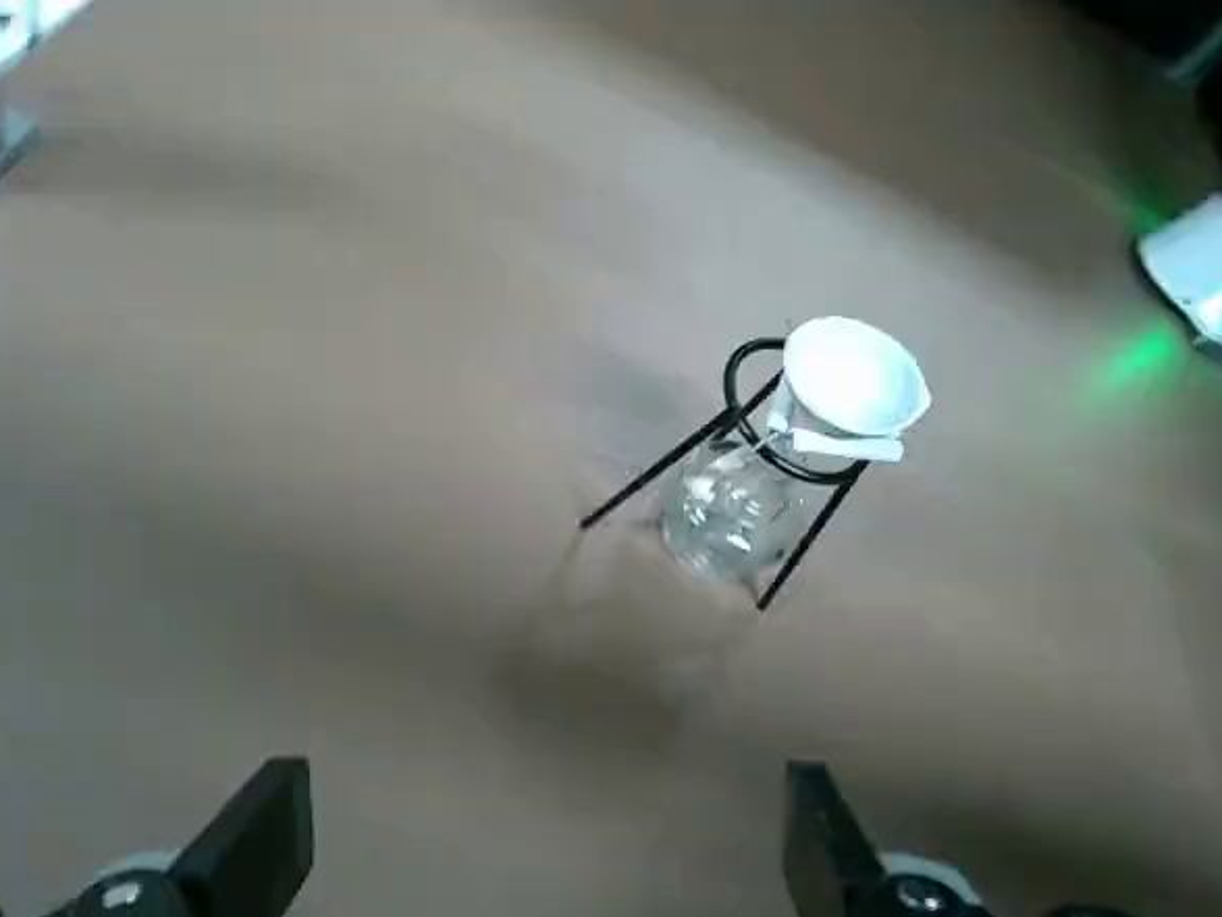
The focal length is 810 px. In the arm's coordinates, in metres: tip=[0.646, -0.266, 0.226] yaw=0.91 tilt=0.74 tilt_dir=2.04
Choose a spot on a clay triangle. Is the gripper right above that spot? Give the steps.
Clay triangle: pixel (844, 446)
Going straight down, the gripper lands at: (391, 880)
Error right in the picture ≈ 0.158 m
Error up in the picture ≈ 0.173 m
Picture right, in the arm's axes = (cos(yaw), sin(yaw)) = (cos(0.91), sin(0.91)) = (0.614, 0.790)
Picture up, in the arm's axes = (-sin(yaw), cos(yaw)) = (-0.790, 0.614)
Move = error right · picture right + error up · picture up = 0.158 · (0.614, 0.790) + 0.173 · (-0.790, 0.614) = (-0.040, 0.231) m
New position = tip + move = (0.646, -0.266) + (-0.040, 0.231) = (0.606, -0.035) m
Distance to move = √((-0.040)² + 0.231²) = 0.234 m
Lined up (within 0.02 m)? 0.234 ≥ 0.02, so no
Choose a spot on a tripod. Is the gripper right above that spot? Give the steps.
Tripod: pixel (811, 535)
Going straight down, the gripper lands at: (391, 880)
Error right in the picture ≈ 0.184 m
Error up in the picture ≈ 0.166 m
Picture right, in the arm's axes = (cos(yaw), sin(yaw)) = (cos(0.91), sin(0.91)) = (0.614, 0.790)
Picture up, in the arm's axes = (-sin(yaw), cos(yaw)) = (-0.790, 0.614)
Move = error right · picture right + error up · picture up = 0.184 · (0.614, 0.790) + 0.166 · (-0.790, 0.614) = (-0.018, 0.247) m
New position = tip + move = (0.646, -0.266) + (-0.018, 0.247) = (0.628, -0.019) m
Distance to move = √((-0.018)² + 0.247²) = 0.248 m
Lined up (within 0.02 m)? 0.248 ≥ 0.02, so no
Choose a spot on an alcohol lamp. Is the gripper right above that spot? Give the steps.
Alcohol lamp: pixel (730, 514)
Going straight down, the gripper lands at: (391, 880)
Error right in the picture ≈ 0.160 m
Error up in the picture ≈ 0.194 m
Picture right, in the arm's axes = (cos(yaw), sin(yaw)) = (cos(0.91), sin(0.91)) = (0.614, 0.790)
Picture up, in the arm's axes = (-sin(yaw), cos(yaw)) = (-0.790, 0.614)
Move = error right · picture right + error up · picture up = 0.160 · (0.614, 0.790) + 0.194 · (-0.790, 0.614) = (-0.055, 0.246) m
New position = tip + move = (0.646, -0.266) + (-0.055, 0.246) = (0.591, -0.020) m
Distance to move = √((-0.055)² + 0.246²) = 0.252 m
Lined up (within 0.02 m)? 0.252 ≥ 0.02, so no
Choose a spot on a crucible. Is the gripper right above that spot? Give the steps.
Crucible: pixel (857, 375)
Going straight down, the gripper lands at: (391, 880)
Error right in the picture ≈ 0.156 m
Error up in the picture ≈ 0.199 m
Picture right, in the arm's axes = (cos(yaw), sin(yaw)) = (cos(0.91), sin(0.91)) = (0.614, 0.790)
Picture up, in the arm's axes = (-sin(yaw), cos(yaw)) = (-0.790, 0.614)
Move = error right · picture right + error up · picture up = 0.156 · (0.614, 0.790) + 0.199 · (-0.790, 0.614) = (-0.061, 0.245) m
New position = tip + move = (0.646, -0.266) + (-0.061, 0.245) = (0.585, -0.021) m
Distance to move = √((-0.061)² + 0.245²) = 0.252 m
Lined up (within 0.02 m)? 0.252 ≥ 0.02, so no
